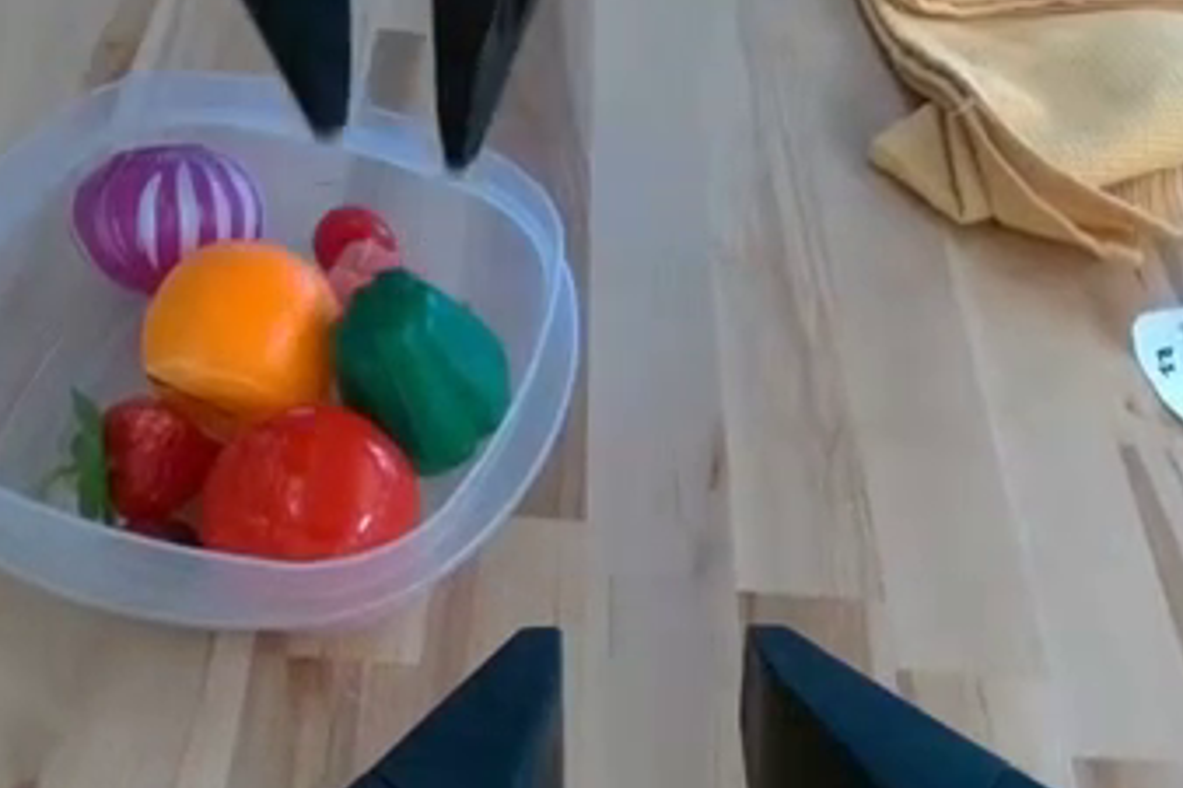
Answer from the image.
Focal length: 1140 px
From the image, the width of the red tomato at x=309, y=492 is estimated at 5.1 cm.
Relative to the camera, the red tomato at x=309, y=492 sits at a depth of 27.7 cm.
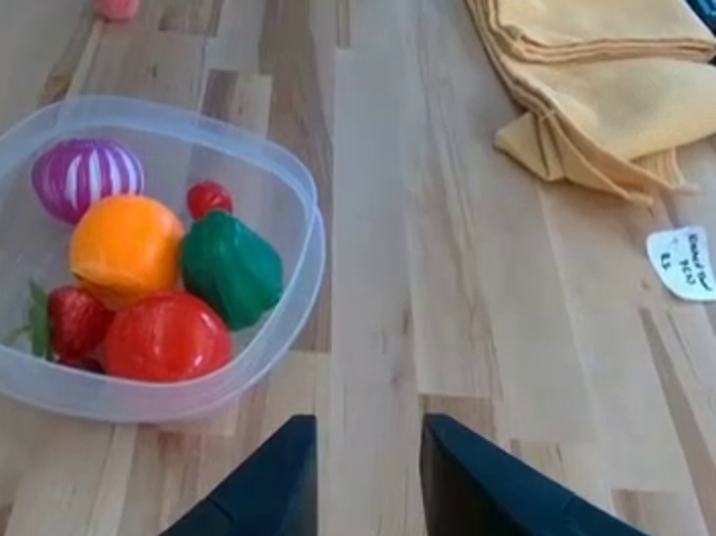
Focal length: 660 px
Relative to the camera, the red tomato at x=166, y=346 sits at a depth of 27.5 cm.
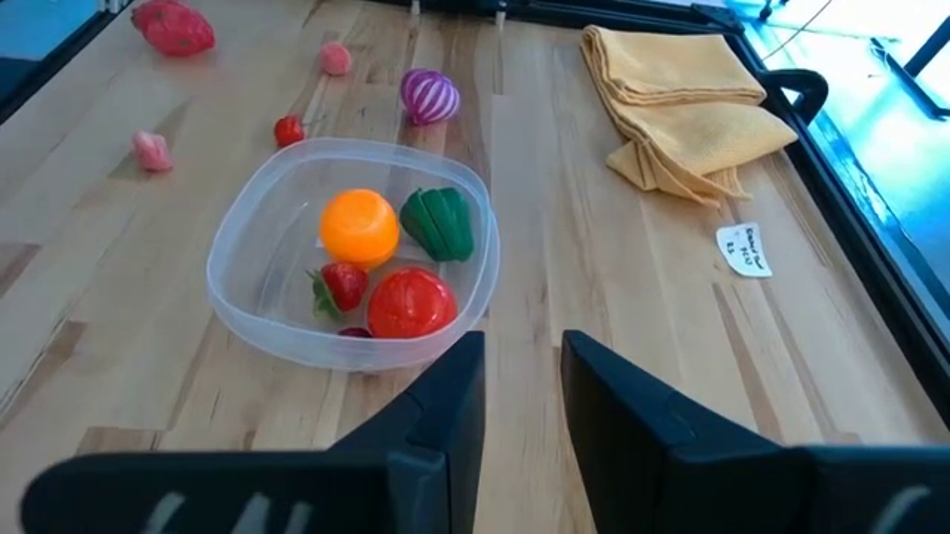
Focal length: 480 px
Relative to the camera, the red tomato at x=410, y=298 sits at a depth of 28.7 cm.
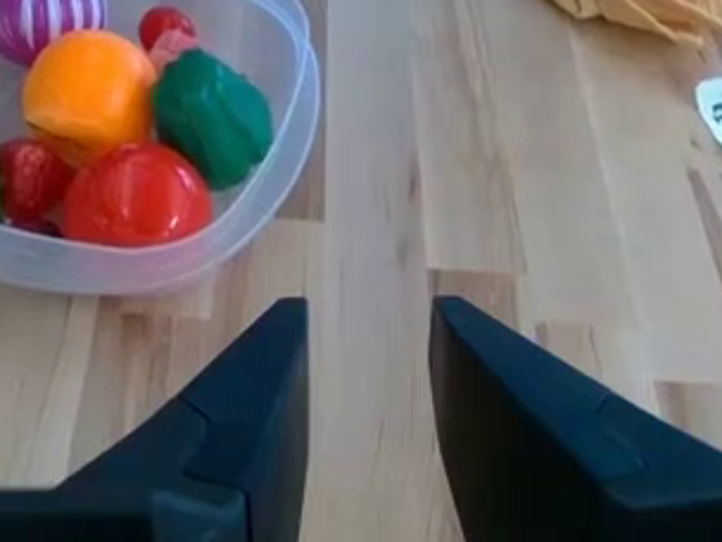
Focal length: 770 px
Relative to the camera, the red tomato at x=141, y=198 sits at a depth of 27.7 cm.
